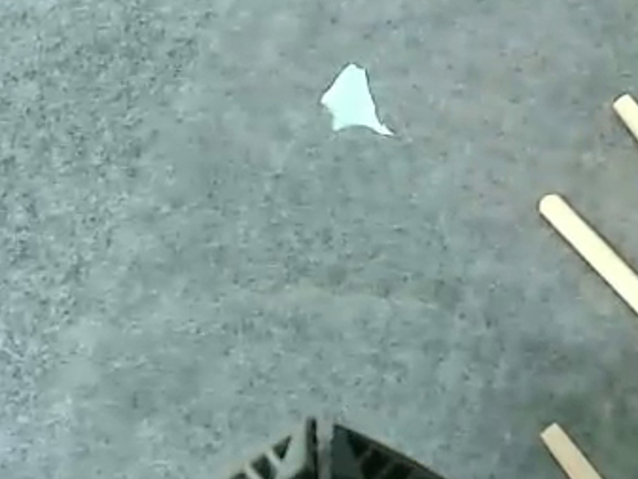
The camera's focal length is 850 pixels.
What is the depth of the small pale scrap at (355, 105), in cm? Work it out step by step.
True size ≈ 1.0 cm
Endpoints: (330, 116), (372, 98)
Size in pixels = √((372 - 330)² + (116 - 98)²) = 46 px
Depth = focal length · true size / size in pixels = 850 · 1.0 / 46 = 18.5 cm
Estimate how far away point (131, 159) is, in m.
0.201
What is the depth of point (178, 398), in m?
0.184
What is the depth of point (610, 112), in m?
0.184
